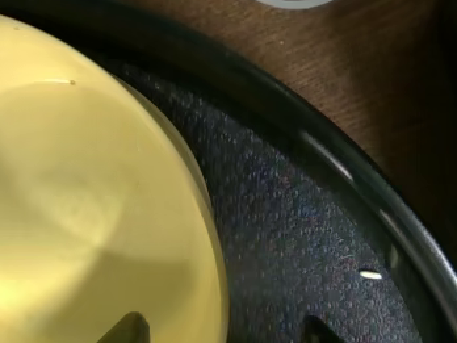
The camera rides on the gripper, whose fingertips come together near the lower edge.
Question: whats the distance gripper tips -> the yellow bowl at (8,225)
Answer in centimeters. Leave out the unit.
Answer: 8.8

Question: offset fingertips→the black tray at (315,220), gripper frame, all three axes
Answer in centimeters. Leave out the unit. Count right and down and forward as positive.
Answer: (2.9, -0.6, 4.1)

